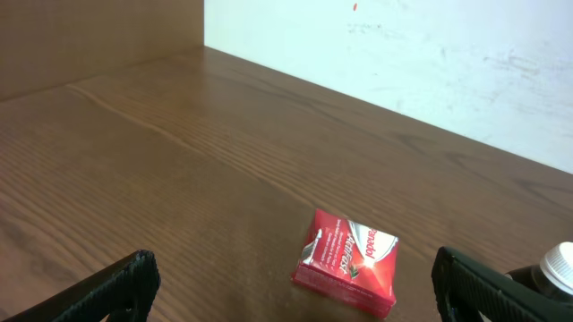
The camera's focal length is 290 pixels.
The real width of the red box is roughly 0.078 meters.
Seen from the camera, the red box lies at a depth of 0.249 meters.
